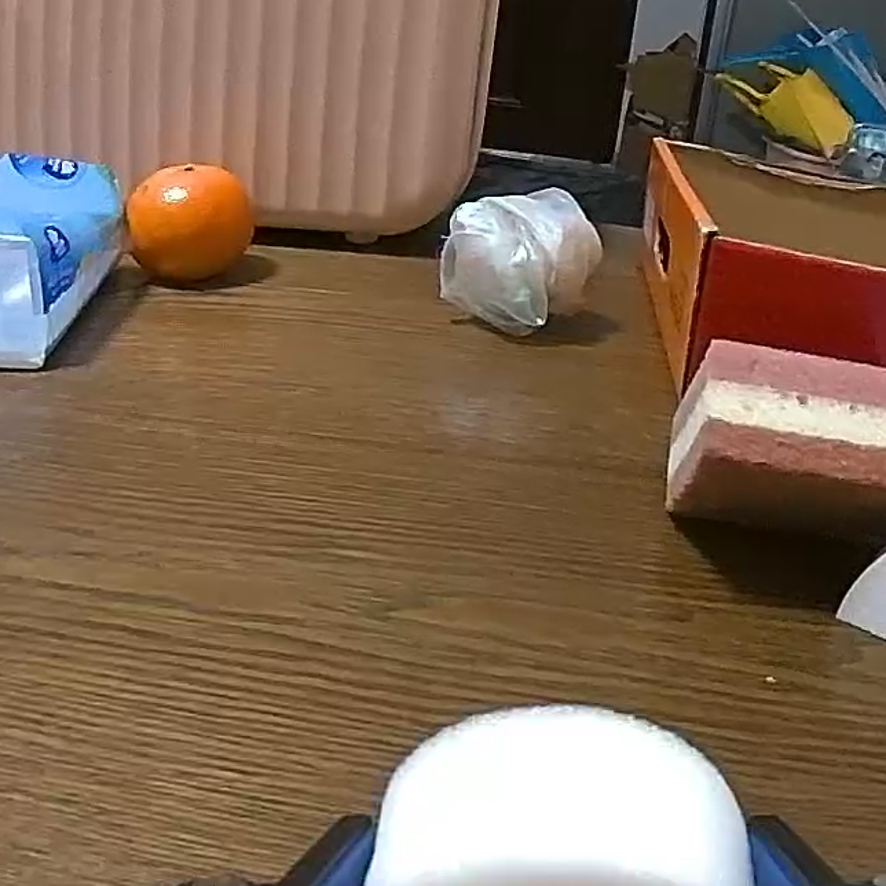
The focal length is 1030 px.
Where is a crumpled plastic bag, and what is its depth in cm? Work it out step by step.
Location: (516, 262)
Opposite edges: (439, 262), (601, 262)
Apparent size = 601 − 439 = 162 px
True size ≈ 6.9 cm
Depth = focal length × true size ÷ apparent size = 1030 × 6.9 ÷ 162 = 43.9 cm
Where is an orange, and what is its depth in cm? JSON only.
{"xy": [189, 220], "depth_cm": 43.0}
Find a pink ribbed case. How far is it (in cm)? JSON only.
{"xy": [227, 21], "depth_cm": 44.1}
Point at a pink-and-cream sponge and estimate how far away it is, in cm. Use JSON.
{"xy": [860, 447], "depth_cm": 25.5}
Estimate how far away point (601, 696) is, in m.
0.244
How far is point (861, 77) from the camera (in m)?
2.203
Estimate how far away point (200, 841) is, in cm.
19.0
